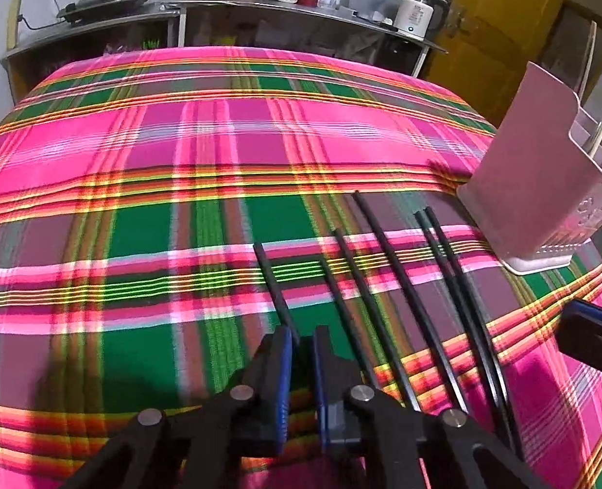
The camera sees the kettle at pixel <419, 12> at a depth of 34.9 inches.
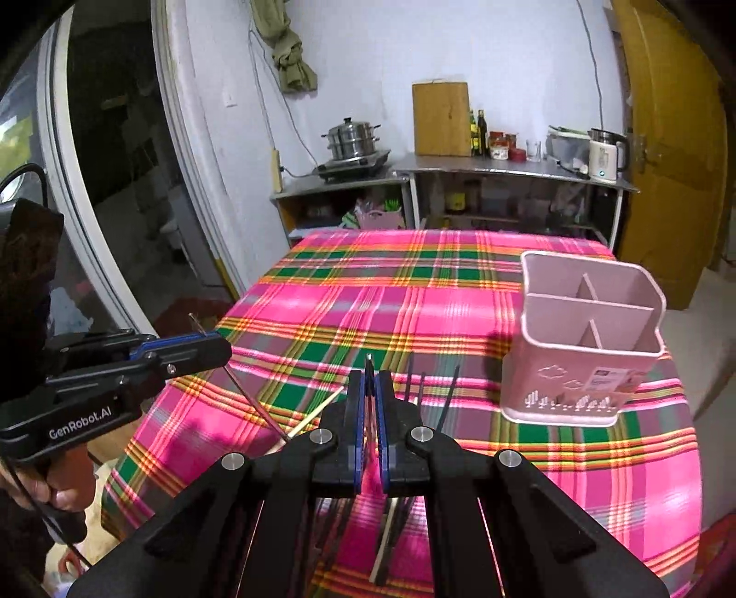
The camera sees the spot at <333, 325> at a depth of 16.3 inches.
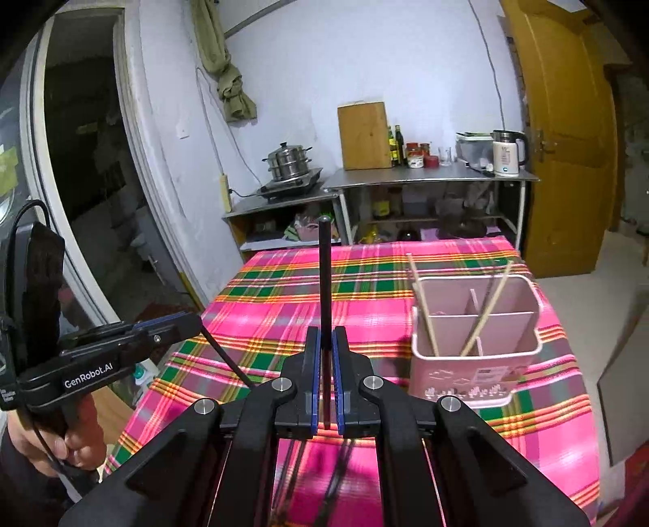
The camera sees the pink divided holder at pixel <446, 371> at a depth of 8.8 inches.
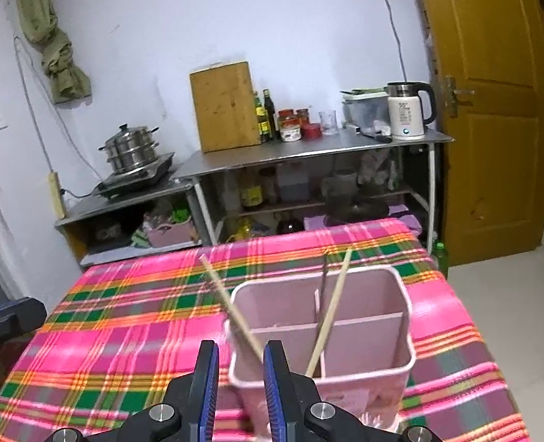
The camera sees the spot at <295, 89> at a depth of 61.4 inches.
